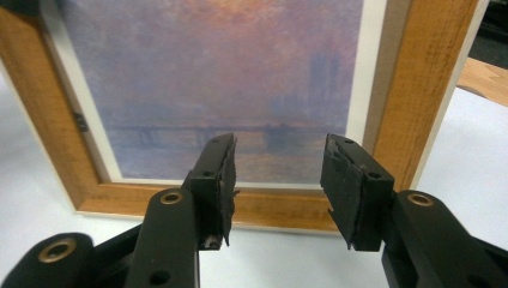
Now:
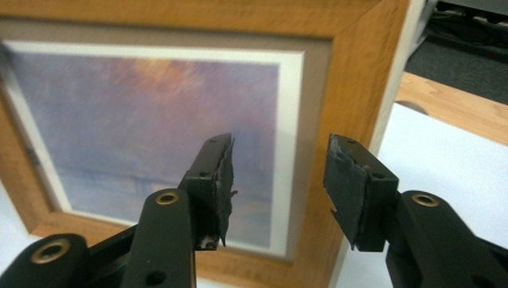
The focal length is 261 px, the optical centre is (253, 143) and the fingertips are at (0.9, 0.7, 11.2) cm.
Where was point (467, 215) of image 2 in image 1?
out of view
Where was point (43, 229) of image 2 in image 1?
[91, 204]
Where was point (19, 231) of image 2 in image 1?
[65, 208]
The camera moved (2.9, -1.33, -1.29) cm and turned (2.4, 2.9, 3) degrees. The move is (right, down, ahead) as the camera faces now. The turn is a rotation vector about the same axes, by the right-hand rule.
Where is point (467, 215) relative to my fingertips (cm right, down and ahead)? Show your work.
In image 1: out of view, so can't triangulate
Estimated depth ≈ 22.2 cm
Right of the camera ≈ 18.4 cm
Down from the camera ≈ 6.2 cm
Offset = (right, down, depth) − fingertips = (18.4, 6.2, 22.2) − (0.9, 0.7, 11.2) = (17.5, 5.5, 11.0) cm
Would the fingertips close on that exact spot? no
